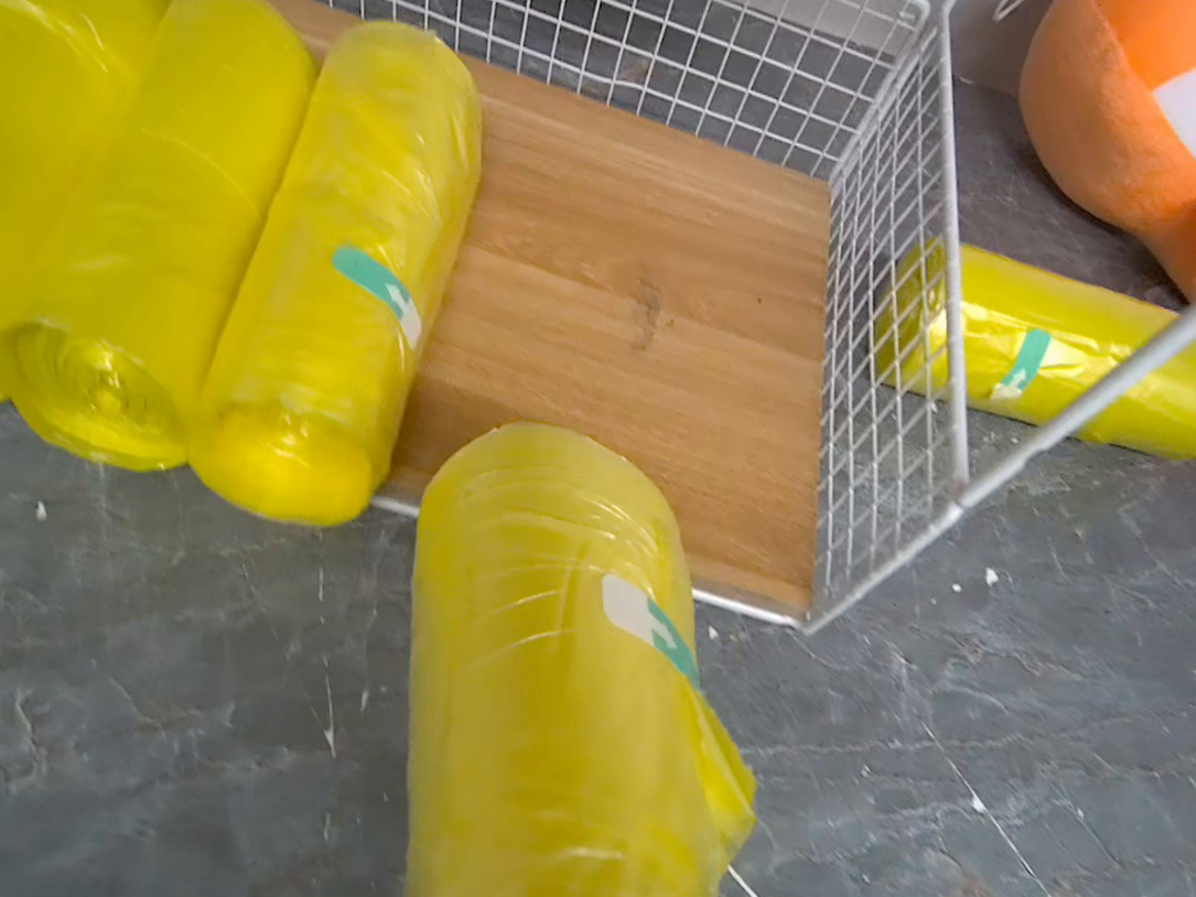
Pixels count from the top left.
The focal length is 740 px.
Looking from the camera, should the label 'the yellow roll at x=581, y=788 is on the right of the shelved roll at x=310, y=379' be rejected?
No
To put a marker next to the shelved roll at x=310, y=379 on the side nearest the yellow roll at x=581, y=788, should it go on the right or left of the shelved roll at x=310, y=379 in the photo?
Right
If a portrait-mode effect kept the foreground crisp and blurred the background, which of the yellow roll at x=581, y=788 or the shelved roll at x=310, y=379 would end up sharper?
The yellow roll
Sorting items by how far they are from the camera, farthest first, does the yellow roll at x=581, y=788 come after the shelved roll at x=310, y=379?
Yes
